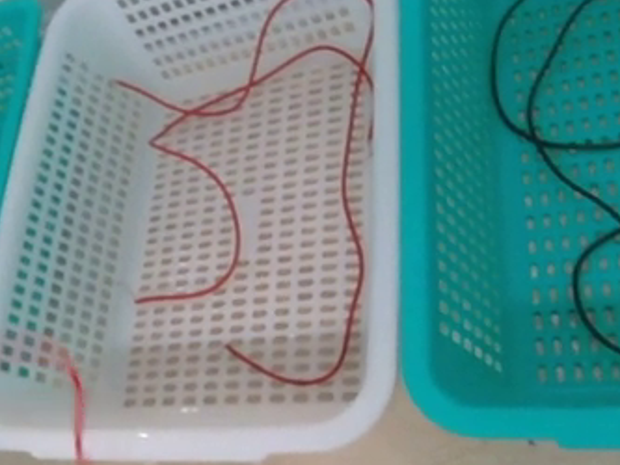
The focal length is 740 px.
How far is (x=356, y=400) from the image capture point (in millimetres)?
332

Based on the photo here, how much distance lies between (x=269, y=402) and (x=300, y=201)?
0.14 meters

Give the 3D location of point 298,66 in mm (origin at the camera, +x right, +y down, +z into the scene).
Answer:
(-10, -126, 566)

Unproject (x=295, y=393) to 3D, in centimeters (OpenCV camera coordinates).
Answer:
(-1.0, 10.0, 45.3)

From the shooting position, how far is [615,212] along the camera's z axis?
0.42 meters

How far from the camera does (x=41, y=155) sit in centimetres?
50.1

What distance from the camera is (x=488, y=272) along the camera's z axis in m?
0.42

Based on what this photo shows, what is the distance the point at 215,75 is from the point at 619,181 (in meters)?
0.31

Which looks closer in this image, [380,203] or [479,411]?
[479,411]

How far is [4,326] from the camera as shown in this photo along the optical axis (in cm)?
44.4

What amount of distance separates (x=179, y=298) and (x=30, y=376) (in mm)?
116

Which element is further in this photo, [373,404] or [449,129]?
[449,129]

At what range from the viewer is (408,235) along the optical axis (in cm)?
35.8

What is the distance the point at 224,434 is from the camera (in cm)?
34.7

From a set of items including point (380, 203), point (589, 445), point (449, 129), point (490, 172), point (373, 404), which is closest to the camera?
point (589, 445)

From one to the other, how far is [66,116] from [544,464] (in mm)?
389

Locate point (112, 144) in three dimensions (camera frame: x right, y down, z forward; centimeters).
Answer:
(-15.3, -6.8, 55.9)

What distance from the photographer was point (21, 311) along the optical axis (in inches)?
18.01

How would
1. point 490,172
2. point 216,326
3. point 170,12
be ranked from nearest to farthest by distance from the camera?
point 490,172 → point 216,326 → point 170,12

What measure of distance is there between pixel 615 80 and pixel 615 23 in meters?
0.04

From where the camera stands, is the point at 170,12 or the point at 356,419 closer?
the point at 356,419

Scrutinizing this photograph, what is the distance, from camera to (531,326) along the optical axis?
0.42 metres

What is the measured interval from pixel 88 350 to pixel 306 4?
29.1cm
